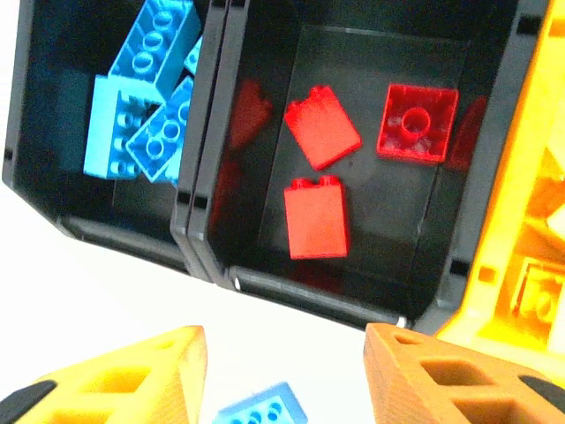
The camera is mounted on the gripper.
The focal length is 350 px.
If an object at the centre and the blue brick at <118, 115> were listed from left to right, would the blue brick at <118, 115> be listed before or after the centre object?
before
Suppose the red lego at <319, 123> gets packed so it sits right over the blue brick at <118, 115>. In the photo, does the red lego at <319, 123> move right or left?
left
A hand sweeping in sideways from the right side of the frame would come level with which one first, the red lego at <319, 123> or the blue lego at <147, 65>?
the red lego
